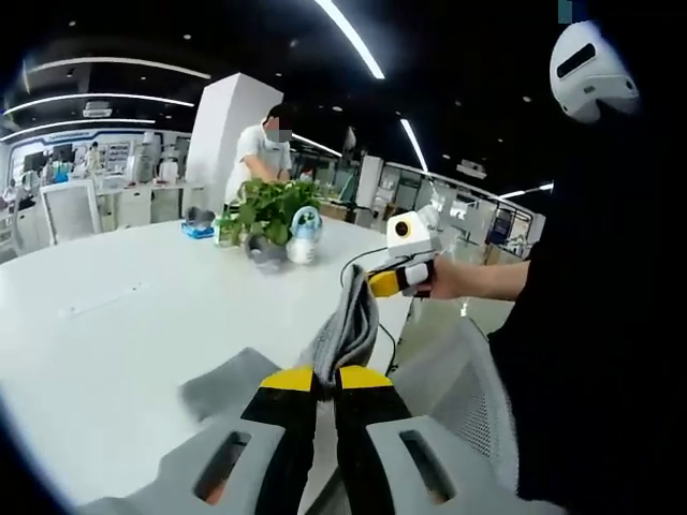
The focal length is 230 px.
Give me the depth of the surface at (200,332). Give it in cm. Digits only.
38
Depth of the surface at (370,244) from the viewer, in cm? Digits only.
137
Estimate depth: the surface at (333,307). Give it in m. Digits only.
0.60
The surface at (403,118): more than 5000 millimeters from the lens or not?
Nope
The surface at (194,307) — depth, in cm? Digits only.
44
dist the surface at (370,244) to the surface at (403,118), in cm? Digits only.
343
